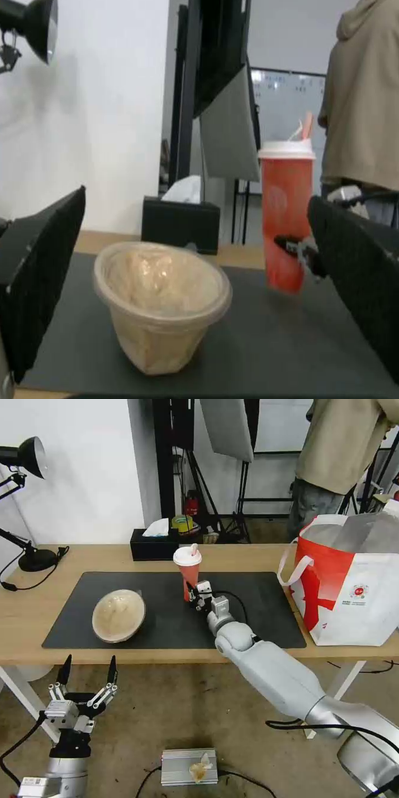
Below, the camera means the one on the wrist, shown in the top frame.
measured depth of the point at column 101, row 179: 33 inches.
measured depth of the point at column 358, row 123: 50 inches.
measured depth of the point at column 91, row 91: 32 inches.
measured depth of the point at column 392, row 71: 47 inches.
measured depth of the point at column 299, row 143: 17 inches.
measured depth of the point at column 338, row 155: 55 inches.
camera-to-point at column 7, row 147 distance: 31 inches.
